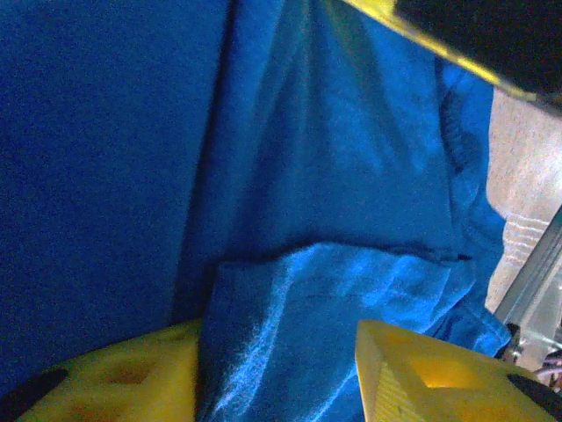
- forward reach from fingertips to the blue cloth @ column 314, row 147 (mm): 33
- tool-frame planar gripper move to the blue cloth @ column 314, row 147 (mm; positive means right and up): [8, 43]
